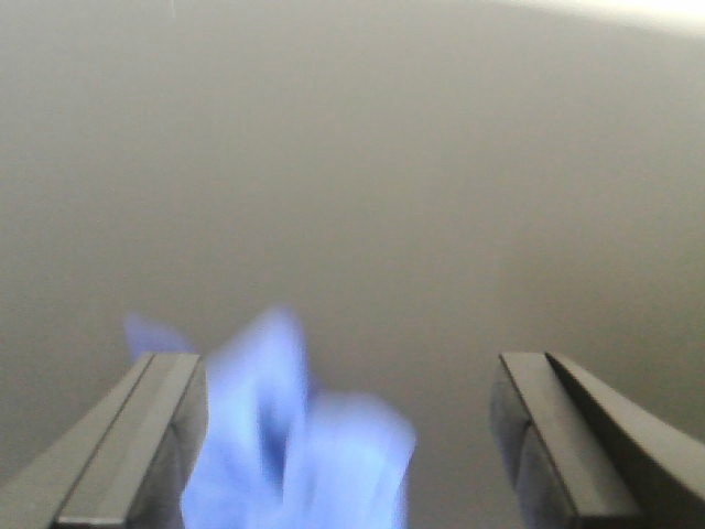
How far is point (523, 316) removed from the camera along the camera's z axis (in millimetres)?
363

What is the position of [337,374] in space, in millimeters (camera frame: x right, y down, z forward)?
(-8, 74, 316)

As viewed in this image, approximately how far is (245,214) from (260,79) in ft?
0.43

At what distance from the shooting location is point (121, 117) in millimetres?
397

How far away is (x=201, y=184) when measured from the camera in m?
0.38

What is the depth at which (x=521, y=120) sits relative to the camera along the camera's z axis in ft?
1.52

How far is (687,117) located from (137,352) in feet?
1.70

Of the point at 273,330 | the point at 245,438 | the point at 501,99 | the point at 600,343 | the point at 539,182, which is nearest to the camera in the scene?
the point at 245,438

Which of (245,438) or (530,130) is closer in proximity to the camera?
(245,438)

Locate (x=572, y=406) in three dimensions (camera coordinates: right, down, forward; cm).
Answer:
(3.8, 2.8, 9.4)

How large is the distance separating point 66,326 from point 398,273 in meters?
0.20

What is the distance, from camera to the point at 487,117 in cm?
45.9

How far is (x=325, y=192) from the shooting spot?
38.6 centimetres

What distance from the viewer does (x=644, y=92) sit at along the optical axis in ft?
1.73

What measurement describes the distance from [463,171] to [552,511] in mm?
359

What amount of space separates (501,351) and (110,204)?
0.27 m

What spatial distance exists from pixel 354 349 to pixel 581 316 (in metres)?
0.16

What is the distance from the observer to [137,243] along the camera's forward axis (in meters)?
0.35

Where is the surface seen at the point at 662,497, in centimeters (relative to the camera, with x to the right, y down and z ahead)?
(3.8, 3.1, 6.8)

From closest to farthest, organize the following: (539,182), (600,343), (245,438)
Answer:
(245,438) → (600,343) → (539,182)

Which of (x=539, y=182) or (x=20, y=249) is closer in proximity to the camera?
(x=20, y=249)

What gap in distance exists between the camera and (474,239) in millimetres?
391

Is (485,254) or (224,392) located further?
(485,254)
